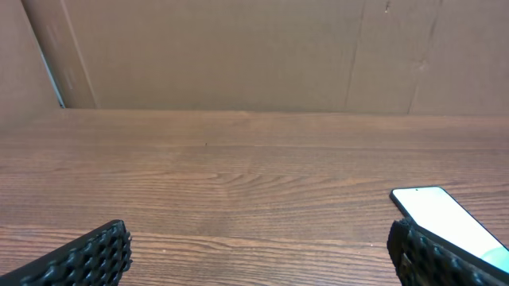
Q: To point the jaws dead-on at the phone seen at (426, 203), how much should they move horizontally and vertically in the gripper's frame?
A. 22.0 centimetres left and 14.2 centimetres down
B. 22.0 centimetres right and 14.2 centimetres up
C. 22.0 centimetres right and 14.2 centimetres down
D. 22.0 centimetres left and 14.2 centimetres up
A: C. 22.0 centimetres right and 14.2 centimetres down
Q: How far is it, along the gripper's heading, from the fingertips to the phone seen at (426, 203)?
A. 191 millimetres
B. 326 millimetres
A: A. 191 millimetres
